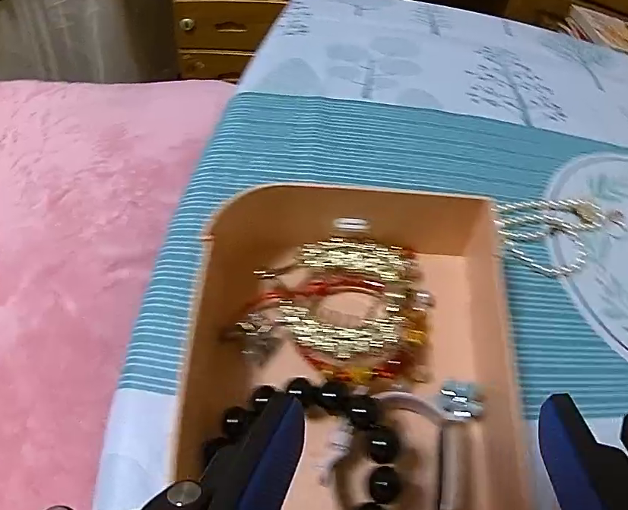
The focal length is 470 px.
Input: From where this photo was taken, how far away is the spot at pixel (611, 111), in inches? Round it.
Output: 14 inches
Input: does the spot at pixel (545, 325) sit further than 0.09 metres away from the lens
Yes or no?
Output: Yes
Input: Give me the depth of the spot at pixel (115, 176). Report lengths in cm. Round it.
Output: 46 centimetres
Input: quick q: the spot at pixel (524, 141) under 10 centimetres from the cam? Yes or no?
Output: No
